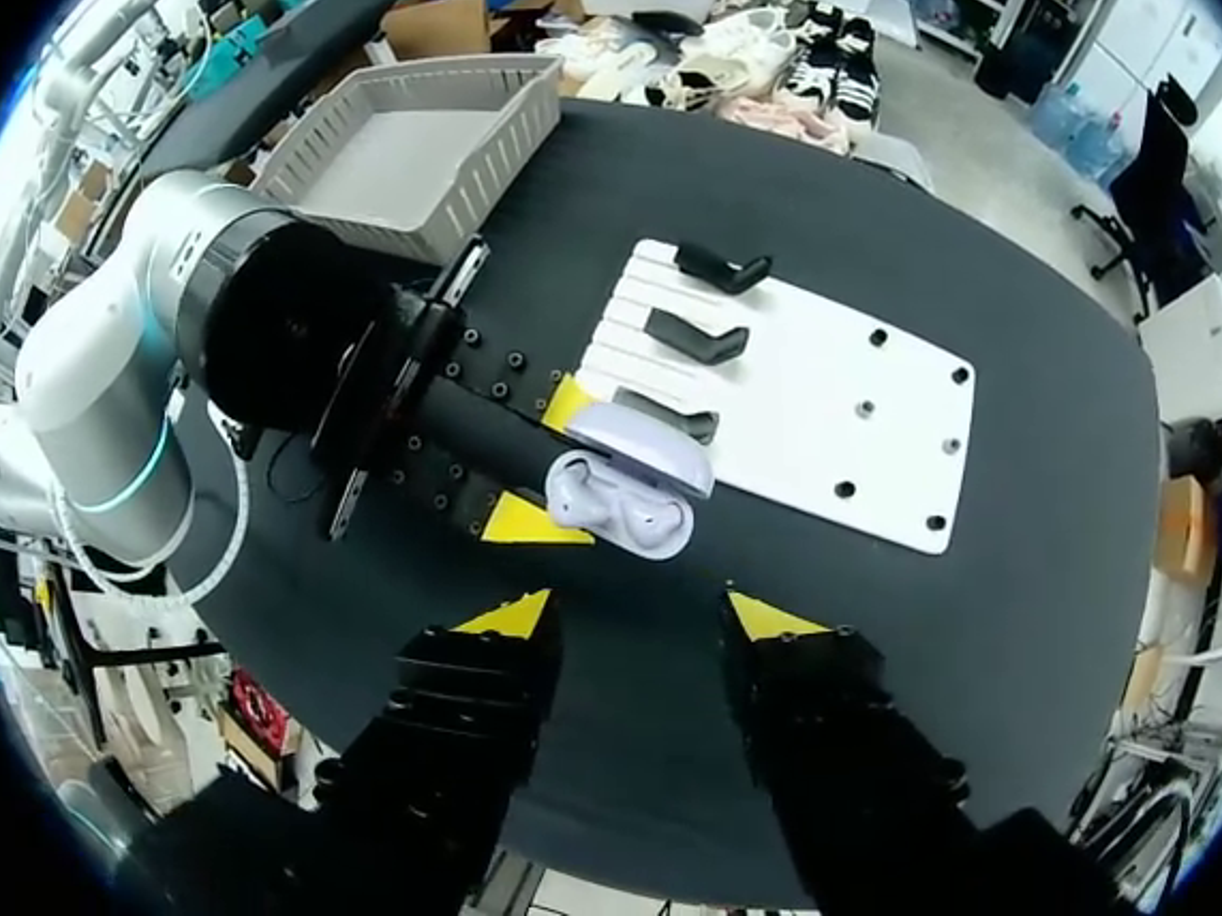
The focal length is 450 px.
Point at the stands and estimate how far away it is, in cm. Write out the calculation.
Location: (696, 339)
Opposite edges: (643, 328), (743, 350)
Size in pixels = √((743 - 643)² + (350 - 328)²) = 102 px
Actual size ≈ 6.7 cm
Distance = focal length × actual size / size in pixels = 450 × 6.7 / 102 = 29.6 cm
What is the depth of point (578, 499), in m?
0.132
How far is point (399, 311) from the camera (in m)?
0.149
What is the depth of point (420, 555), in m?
0.297
